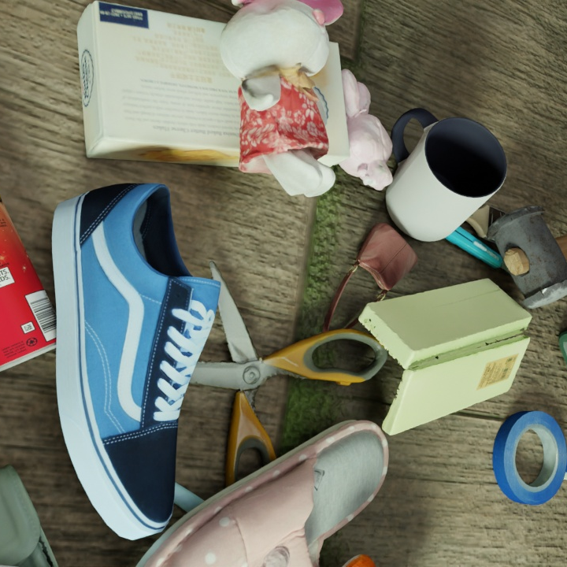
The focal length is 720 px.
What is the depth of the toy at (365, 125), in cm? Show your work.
Edges: (344, 69), (381, 190)
Actual size across the line of sight ≈ 11.5 cm
Size in pixels = √((381 - 344)² + (190 - 69)²) = 127 px
Distance = focal length × actual size / size in pixels = 720 × 11.5 / 127 = 65.2 cm
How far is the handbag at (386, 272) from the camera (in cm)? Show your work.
Edges: (401, 235), (323, 332)
Actual size across the line of sight ≈ 11.2 cm
Size in pixels = √((401 - 323)² + (332 - 235)²) = 124 px
Distance = focal length × actual size / size in pixels = 720 × 11.2 / 124 = 65.0 cm
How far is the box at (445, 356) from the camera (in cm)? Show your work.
Edges: (383, 346), (531, 314)
Actual size across the line of sight ≈ 13.9 cm
Size in pixels = √((531 - 383)² + (346 - 314)²) = 151 px
Distance = focal length × actual size / size in pixels = 720 × 13.9 / 151 = 66.3 cm
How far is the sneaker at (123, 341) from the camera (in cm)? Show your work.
Edges: (130, 184), (141, 538)
Actual size across the line of sight ≈ 23.8 cm
Size in pixels = √((141 - 130)² + (538 - 184)²) = 354 px
Distance = focal length × actual size / size in pixels = 720 × 23.8 / 354 = 48.4 cm
